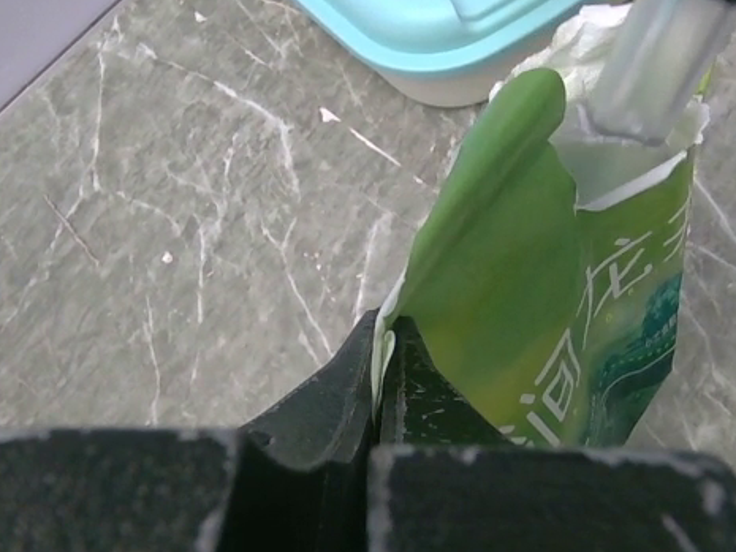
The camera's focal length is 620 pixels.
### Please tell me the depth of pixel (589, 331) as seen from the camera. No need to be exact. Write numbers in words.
Two hundred eighteen millimetres.

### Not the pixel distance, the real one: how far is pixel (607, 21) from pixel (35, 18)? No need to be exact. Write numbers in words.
Six hundred thirty-seven millimetres.

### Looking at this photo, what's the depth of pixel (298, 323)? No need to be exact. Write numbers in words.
Four hundred sixty-six millimetres.

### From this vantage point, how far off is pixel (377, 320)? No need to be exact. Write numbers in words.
One hundred thirty-six millimetres.

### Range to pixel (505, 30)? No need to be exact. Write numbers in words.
Three hundred eighty-four millimetres.

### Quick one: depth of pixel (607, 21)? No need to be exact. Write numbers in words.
One hundred seventy-seven millimetres.

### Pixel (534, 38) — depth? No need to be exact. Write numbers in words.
Three hundred ninety-four millimetres.

